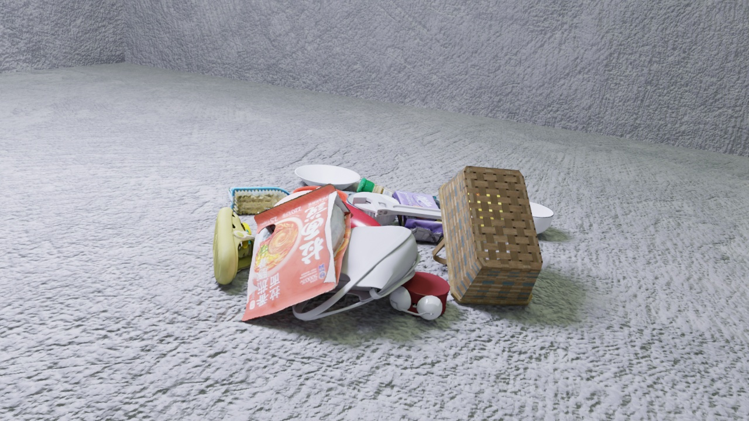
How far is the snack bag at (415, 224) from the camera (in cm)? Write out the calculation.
Edges: (419, 193), (419, 241)
Actual size across the view ≈ 11.0 cm
Apparent size = 241 - 193 = 48 px
Focal length ≈ 540 px
Distance from the camera = focal length * actual size / apparent size = 540 * 11.0 / 48 = 123.8 cm
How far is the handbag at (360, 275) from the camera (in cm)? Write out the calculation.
Edges: (386, 226), (314, 319)
Actual size across the view ≈ 18.9 cm
Apparent size = sqrt((386 - 314)^2 + (319 - 226)^2) = 118 px
Distance from the camera = focal length * actual size / apparent size = 540 * 18.9 / 118 = 86.5 cm
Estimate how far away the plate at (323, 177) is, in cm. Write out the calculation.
Edges: (294, 171), (359, 180)
Actual size across the view ≈ 17.6 cm
Apparent size = sqrt((359 - 294)^2 + (180 - 171)^2) = 66 px
Distance from the camera = focal length * actual size / apparent size = 540 * 17.6 / 66 = 144.0 cm
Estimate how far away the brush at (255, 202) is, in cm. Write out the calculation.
Edges: (229, 194), (289, 193)
Actual size across the view ≈ 13.5 cm
Apparent size = sqrt((289 - 229)^2 + (194 - 193)^2) = 60 px
Distance from the camera = focal length * actual size / apparent size = 540 * 13.5 / 60 = 121.5 cm
